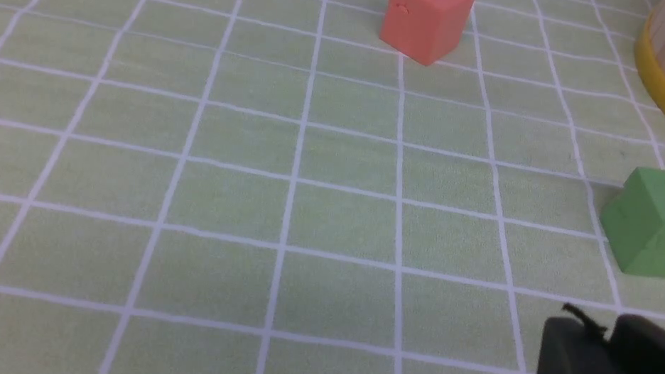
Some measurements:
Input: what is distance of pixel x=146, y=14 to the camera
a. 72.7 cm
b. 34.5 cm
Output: b
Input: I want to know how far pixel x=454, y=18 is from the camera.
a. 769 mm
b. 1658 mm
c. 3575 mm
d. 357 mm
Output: d
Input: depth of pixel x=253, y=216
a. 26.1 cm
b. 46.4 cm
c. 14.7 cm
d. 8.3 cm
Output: a
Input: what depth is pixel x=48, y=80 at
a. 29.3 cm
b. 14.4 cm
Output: a
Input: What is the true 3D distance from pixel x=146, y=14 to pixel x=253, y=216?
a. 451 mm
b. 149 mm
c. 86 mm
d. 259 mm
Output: b
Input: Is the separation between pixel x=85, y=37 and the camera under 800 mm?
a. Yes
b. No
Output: a
